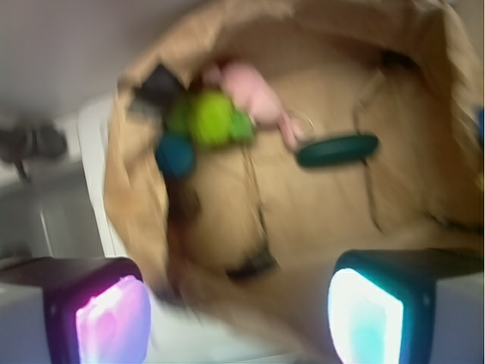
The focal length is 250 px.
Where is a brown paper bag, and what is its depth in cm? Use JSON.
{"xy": [424, 114], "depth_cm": 21.5}
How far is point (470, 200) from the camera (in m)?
0.176
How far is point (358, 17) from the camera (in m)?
0.172
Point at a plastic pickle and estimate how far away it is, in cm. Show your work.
Position in the image: (337, 150)
Endpoints: (296, 157), (378, 144)
Apparent size = √((378 - 296)² + (157 - 144)²) = 83 px
True size ≈ 6.9 cm
Depth = focal length · true size / apparent size = 250 · 6.9 / 83 = 20.8 cm
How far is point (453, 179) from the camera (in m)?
0.195
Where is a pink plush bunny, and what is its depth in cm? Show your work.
Position in the image: (254, 94)
Endpoints: (213, 62), (303, 136)
Apparent size = √((303 - 213)² + (136 - 62)²) = 117 px
True size ≈ 10.1 cm
Depth = focal length · true size / apparent size = 250 · 10.1 / 117 = 21.6 cm
